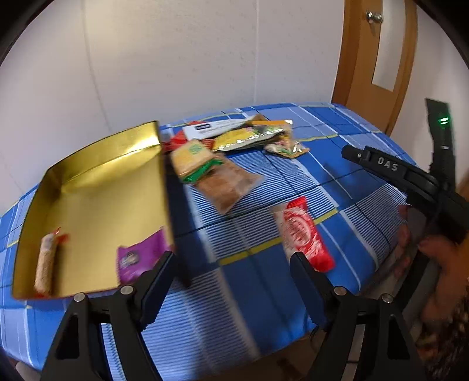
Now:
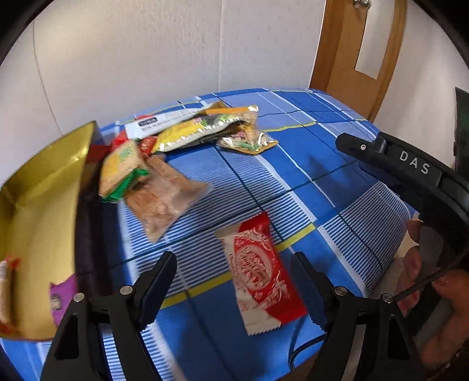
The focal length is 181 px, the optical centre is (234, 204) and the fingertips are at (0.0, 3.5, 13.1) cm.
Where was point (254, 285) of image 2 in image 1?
[299, 243]
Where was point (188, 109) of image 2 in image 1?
[235, 119]
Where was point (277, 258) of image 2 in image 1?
[313, 225]
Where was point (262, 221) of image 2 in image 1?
[302, 202]
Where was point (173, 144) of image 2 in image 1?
[231, 146]
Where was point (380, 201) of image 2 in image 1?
[387, 196]
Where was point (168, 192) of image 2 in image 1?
[235, 179]
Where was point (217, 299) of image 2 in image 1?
[271, 255]
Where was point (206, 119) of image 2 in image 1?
[256, 129]
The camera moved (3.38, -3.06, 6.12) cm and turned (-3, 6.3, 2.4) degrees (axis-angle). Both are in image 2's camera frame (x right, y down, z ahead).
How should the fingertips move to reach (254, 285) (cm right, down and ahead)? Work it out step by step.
In image 1: (299, 243)
Lens distortion: small
Without the rotation = (299, 243) rotated by (3, -6.3, -2.4) degrees = (278, 230)
Disparity in y = 230 - 285 = -55 px
Pixels from centre = 230 - 204 = 26 px
Depth = (focal length * move down - pixels from centre * move ahead) / disparity = (181 * (-3.06) - 26 * 6.12) / (-55) = (-553.86 - 159.12) / (-55) = -712.98 / (-55) = 13.0 cm
Right of the camera: about 1.6 cm
Down from the camera: about 6.3 cm
From the fingertips = (right, down, depth) - fingertips = (1.6, 6.3, 13.0) - (0.0, 3.5, 13.1) = (1.6, 2.8, -0.1) cm
Between the fingers? no
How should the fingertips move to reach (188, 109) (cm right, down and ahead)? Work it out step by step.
In image 1: (235, 119)
Lens distortion: too large to triangulate
Depth by eye: about 26.0 cm
Right of the camera: about -7.5 cm
Down from the camera: about -15.5 cm
From the fingertips = (right, down, depth) - fingertips = (-7.5, -15.5, 26.0) - (0.0, 3.5, 13.1) = (-7.5, -19.0, 12.9) cm
Between the fingers? no
